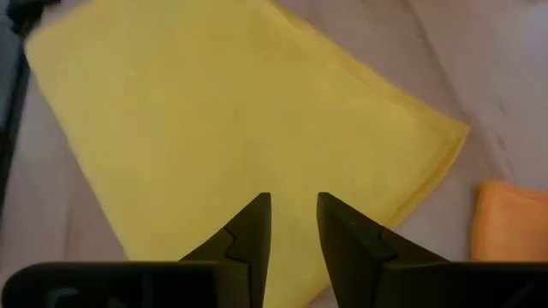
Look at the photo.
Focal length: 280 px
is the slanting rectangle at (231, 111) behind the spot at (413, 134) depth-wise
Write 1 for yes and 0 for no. 1
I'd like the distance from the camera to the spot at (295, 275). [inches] 6.2 in
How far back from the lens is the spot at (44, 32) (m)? 0.276 m
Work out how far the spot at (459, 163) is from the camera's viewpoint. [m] 0.164 m
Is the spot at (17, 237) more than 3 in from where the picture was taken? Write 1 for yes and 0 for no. 1
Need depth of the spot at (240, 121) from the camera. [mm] 200 mm
